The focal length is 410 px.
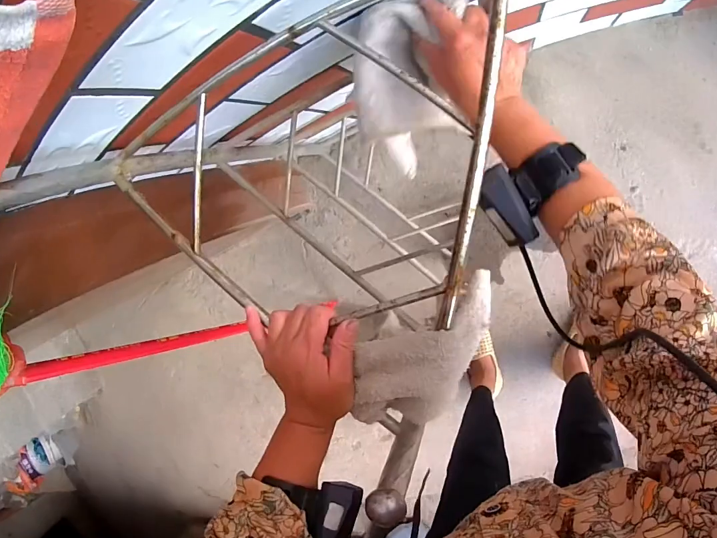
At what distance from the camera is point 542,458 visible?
1.019 metres

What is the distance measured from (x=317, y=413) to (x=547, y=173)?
0.911 ft

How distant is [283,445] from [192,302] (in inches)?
41.56

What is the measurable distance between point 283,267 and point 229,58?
2.779 feet

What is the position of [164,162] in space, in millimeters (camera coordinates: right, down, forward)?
(-238, -135, 451)

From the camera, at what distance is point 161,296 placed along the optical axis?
1.363 metres

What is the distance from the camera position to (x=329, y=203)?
41.04 inches

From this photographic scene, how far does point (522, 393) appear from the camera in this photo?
99.3cm

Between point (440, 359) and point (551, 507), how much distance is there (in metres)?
0.146

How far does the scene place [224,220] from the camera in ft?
2.502

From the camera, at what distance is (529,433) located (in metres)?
1.010

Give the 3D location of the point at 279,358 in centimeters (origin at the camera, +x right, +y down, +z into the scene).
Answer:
(-6.8, 7.6, 34.0)

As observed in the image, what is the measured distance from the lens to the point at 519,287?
3.049 feet

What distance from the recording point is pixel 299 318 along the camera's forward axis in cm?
34.8

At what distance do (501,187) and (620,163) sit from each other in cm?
70.0

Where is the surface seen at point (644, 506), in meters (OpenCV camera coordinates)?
(0.144, 0.117, 0.142)

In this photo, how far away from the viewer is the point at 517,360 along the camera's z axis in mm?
981
